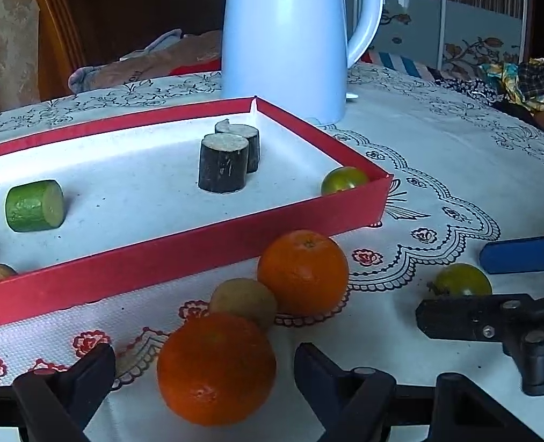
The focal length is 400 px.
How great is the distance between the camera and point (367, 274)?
22.1cm

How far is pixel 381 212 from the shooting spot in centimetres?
26.8

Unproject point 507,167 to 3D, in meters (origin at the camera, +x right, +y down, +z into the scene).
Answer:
(0.265, -0.063, 0.392)

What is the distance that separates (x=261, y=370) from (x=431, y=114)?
0.497m

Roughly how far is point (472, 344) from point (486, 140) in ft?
1.200

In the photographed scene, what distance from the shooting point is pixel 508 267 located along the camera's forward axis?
21.3cm

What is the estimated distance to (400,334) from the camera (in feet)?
0.603

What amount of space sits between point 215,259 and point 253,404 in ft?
0.303

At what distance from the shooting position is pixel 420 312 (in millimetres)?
169

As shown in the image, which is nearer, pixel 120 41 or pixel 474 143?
pixel 474 143

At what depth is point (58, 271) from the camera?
0.162 meters

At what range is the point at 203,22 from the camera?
185.6 cm

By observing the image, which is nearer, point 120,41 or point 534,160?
point 534,160

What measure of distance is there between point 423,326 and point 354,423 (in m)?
0.106

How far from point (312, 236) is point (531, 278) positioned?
160 millimetres

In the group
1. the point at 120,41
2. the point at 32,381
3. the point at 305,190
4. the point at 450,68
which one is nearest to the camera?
the point at 32,381

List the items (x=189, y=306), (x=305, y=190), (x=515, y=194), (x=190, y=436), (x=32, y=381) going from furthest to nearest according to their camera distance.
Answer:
(x=515, y=194) > (x=305, y=190) > (x=189, y=306) > (x=190, y=436) > (x=32, y=381)

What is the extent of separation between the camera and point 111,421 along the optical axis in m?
0.133

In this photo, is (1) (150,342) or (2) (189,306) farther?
(2) (189,306)

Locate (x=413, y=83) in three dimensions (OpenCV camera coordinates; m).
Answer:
(0.277, -0.263, 0.710)

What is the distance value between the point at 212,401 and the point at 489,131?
52.9 cm

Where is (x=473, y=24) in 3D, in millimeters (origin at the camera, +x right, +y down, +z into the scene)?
(1805, -1700, 2882)

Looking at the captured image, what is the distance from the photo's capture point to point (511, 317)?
12.9 cm
